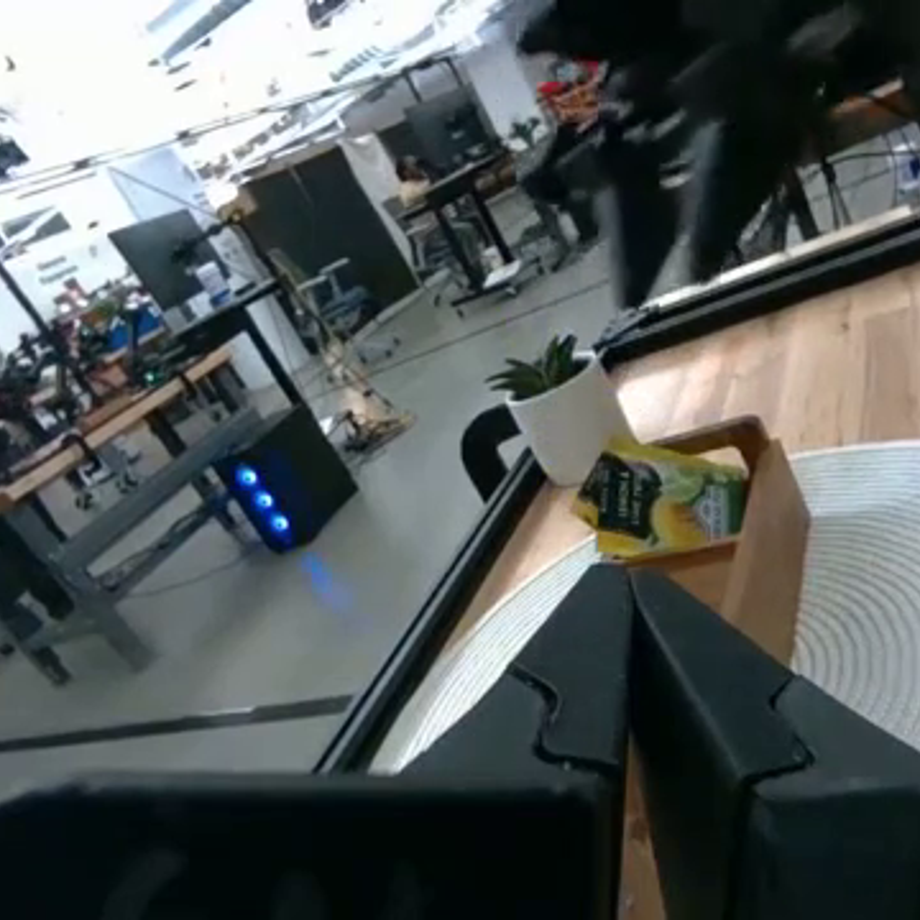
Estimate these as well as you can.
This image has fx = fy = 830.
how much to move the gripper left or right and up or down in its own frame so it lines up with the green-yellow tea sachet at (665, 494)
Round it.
Right 4 cm, then down 10 cm.
